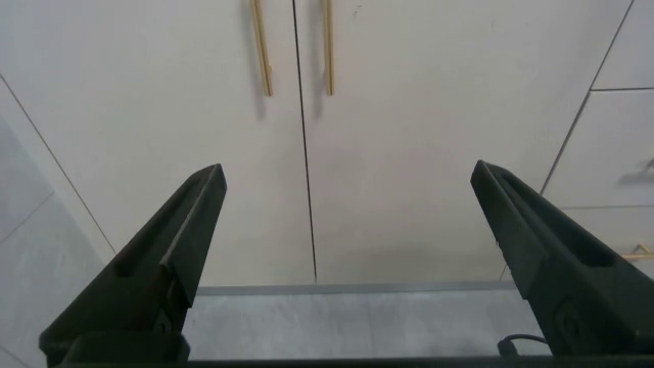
Operator: Is it the case that the double cupboard doors at (307, 153) is closer to the camera than the spot at (442, 57)?
Robot: no
Operator: How far do you reckon the spot at (442, 57) is from the double cupboard doors at (307, 153)? Roughly is fine.
Robot: 0.23 m
Operator: In three-dimensional space, how far apart are the spot at (18, 113) and the spot at (568, 143)? Roughly is fine.
Robot: 0.82 m
